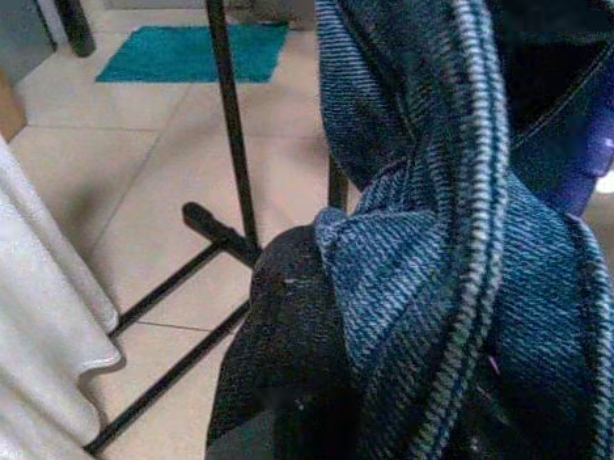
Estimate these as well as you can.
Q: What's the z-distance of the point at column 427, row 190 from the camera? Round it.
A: 7 cm
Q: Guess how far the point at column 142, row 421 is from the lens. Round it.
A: 76 cm
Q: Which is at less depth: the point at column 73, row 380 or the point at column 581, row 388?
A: the point at column 581, row 388
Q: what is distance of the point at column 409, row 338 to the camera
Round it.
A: 6 cm
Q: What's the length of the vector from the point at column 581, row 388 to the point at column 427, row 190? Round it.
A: 3 cm
